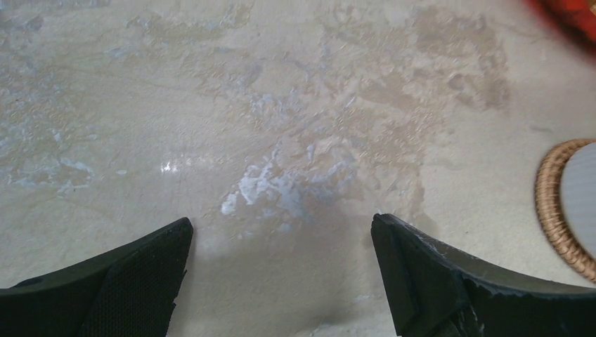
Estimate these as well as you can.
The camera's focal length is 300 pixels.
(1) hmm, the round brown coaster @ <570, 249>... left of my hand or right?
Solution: Right!
